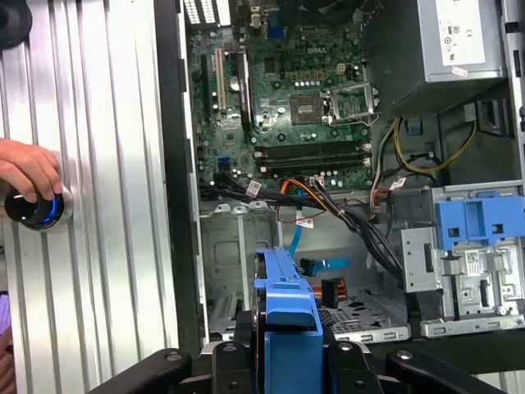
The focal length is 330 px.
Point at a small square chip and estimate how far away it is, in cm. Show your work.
Pixel: (307, 106)
Endpoints: (291, 109), (321, 109)
Size in pixels = 321 - 291 = 30 px
True size: about 4.2 cm
Distance = focal length * true size / size in pixels = 330 * 4.2 / 30 = 46.2 cm
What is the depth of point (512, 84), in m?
0.311
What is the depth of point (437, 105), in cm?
39.7
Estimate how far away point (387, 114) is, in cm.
43.5
